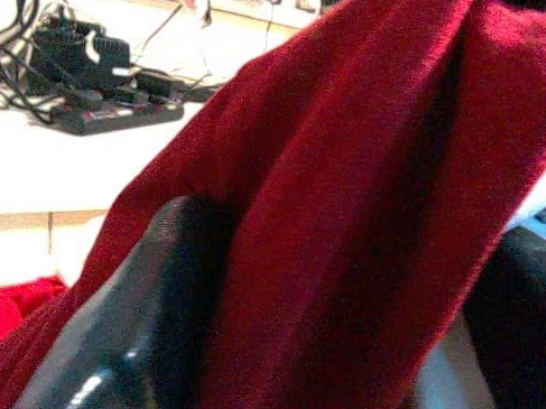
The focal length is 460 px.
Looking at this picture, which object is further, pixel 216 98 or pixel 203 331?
pixel 216 98

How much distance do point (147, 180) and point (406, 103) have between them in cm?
7.0

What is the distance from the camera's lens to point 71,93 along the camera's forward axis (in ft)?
2.035

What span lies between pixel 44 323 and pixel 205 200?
53 mm

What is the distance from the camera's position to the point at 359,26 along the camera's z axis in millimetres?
74

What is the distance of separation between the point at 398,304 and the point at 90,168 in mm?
476

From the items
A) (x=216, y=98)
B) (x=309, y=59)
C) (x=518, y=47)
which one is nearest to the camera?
(x=518, y=47)

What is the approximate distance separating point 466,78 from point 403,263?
0.028 m

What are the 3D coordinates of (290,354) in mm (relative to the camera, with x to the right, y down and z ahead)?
(3, 22, 68)

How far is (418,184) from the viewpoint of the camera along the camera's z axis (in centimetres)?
6.5

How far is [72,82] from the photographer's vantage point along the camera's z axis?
2.289ft

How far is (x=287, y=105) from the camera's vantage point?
0.084 meters

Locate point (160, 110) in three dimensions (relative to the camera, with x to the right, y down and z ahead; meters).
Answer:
(-0.178, -0.151, 0.733)

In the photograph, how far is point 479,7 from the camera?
0.204 ft

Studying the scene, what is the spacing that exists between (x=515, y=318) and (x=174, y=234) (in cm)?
5.7

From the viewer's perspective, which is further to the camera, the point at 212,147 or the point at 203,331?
the point at 212,147

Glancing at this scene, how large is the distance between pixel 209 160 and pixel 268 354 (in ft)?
0.148

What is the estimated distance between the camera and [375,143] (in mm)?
64

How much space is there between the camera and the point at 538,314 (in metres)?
0.065

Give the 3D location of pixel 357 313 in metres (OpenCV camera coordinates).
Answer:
(0.013, 0.016, 0.069)

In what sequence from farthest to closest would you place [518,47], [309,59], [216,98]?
1. [216,98]
2. [309,59]
3. [518,47]

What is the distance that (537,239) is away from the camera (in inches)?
2.94

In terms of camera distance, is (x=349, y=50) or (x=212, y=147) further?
(x=212, y=147)
